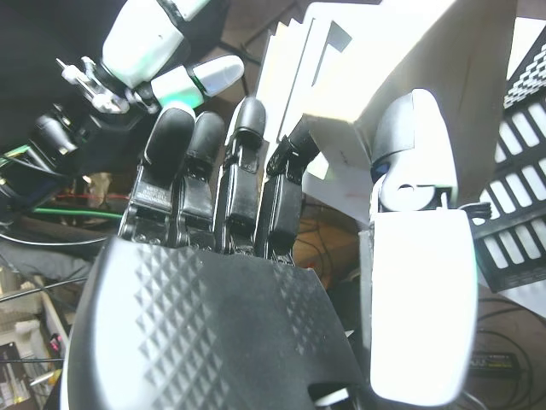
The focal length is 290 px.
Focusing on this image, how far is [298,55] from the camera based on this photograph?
0.408 metres

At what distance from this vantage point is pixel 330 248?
1.061 meters

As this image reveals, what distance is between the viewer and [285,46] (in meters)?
0.426

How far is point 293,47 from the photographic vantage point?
1.354ft
